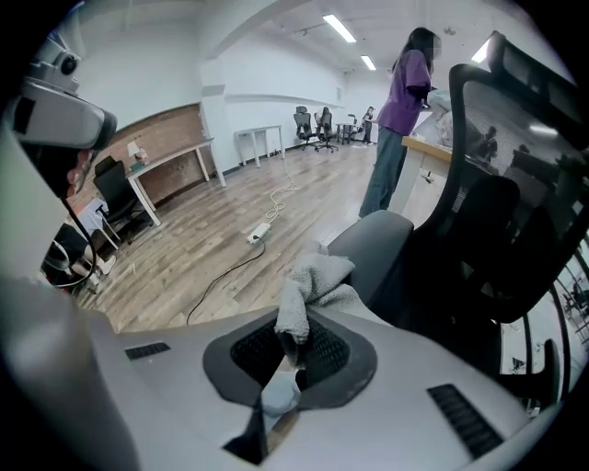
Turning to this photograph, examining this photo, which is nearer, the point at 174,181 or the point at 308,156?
the point at 174,181

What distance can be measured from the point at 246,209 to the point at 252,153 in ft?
6.754

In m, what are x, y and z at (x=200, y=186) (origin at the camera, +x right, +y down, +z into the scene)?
(-1.718, -0.930, 2.107)

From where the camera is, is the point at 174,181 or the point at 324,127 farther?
the point at 324,127

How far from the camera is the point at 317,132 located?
310.6 centimetres

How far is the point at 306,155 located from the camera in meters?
3.092

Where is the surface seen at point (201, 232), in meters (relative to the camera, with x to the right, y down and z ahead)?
(-0.934, -0.057, 1.206)

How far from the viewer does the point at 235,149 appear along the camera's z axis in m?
2.353

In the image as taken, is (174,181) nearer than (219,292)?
No

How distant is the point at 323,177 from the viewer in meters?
1.988

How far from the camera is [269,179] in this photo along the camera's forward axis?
1.990 m

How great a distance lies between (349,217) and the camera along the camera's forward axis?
123.6 centimetres

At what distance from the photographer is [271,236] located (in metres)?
1.106

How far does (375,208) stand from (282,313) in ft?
3.818

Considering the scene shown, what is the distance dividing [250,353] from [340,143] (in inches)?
222.59

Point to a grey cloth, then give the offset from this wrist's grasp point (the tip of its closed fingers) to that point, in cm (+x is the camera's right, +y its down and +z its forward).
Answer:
(313,281), offset (2.1, -1.6, 0.6)

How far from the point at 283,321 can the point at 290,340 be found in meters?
0.018

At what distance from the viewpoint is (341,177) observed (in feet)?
6.500
